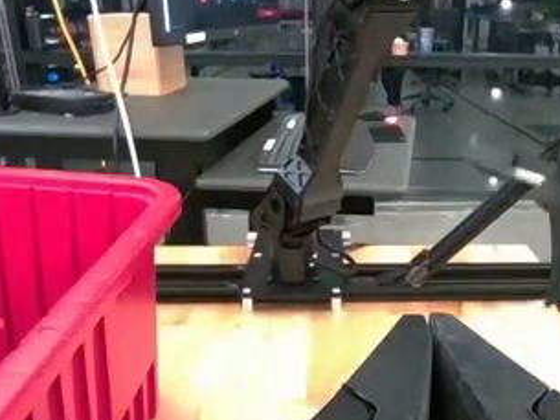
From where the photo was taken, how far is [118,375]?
1.405 ft

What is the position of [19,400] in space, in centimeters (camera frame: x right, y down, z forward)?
(-10.3, 7.7, 25.0)

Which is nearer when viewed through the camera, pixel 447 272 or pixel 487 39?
pixel 447 272

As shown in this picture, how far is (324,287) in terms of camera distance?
74.6 cm

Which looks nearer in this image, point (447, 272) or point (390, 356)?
point (390, 356)

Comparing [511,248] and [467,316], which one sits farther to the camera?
[511,248]

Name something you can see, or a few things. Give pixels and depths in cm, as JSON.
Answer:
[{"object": "table", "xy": [186, 110], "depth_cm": 126.2}]

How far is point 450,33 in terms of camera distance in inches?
149.84

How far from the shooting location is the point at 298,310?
2.392 ft

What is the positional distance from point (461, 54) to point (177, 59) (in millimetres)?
2831

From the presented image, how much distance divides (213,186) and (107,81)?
16.48 inches

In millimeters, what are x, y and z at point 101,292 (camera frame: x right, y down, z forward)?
(-97, 46, 345)

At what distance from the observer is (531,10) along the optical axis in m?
3.662

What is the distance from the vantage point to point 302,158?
67.6 centimetres

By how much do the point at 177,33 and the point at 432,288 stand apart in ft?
1.808

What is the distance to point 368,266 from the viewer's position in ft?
2.566

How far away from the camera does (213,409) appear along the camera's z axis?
1.833 feet

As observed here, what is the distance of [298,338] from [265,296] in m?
0.088
